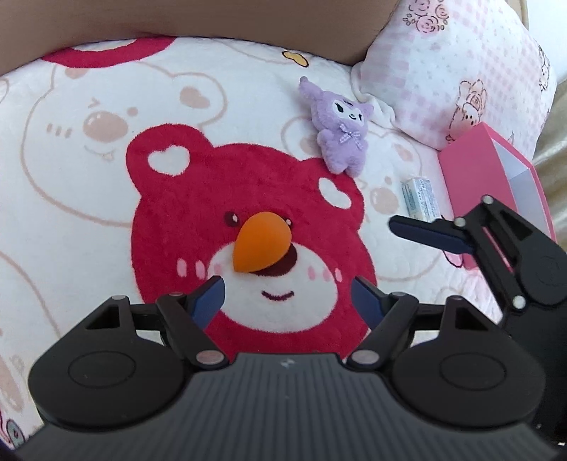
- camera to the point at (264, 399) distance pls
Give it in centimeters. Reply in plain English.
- It's 4.7 centimeters away.
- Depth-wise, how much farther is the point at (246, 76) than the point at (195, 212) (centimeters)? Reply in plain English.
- 7.1 centimeters behind.
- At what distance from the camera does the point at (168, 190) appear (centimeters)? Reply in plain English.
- I'd estimate 20.9 centimeters.
